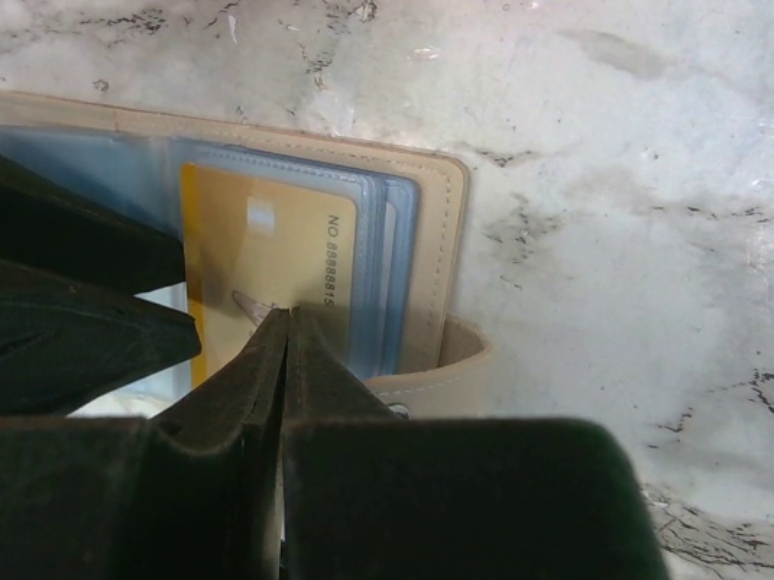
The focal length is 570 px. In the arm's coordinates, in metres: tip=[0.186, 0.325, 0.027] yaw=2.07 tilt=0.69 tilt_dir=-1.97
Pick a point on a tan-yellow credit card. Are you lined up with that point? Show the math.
Tan-yellow credit card: at (268, 245)
Going straight down, the gripper lands at: (318, 301)
Offset right in the image ≈ -0.009 m
Offset up in the image ≈ 0.020 m
Image right, in the arm's axes = (cos(yaw), sin(yaw)) = (cos(2.07), sin(2.07)) = (-0.479, 0.878)
Image up, in the arm's axes = (-sin(yaw), cos(yaw)) = (-0.878, -0.479)
Move = offset right × image right + offset up × image up = -0.009 × (-0.479, 0.878) + 0.020 × (-0.878, -0.479) = (-0.013, -0.017) m
Goal = tip + move = (0.186, 0.325) + (-0.013, -0.017) = (0.173, 0.308) m
Distance to move = √((-0.013)² + (-0.017)²) = 0.021 m
Lined up (within 0.02 m)? 0.021 ≥ 0.02, so no
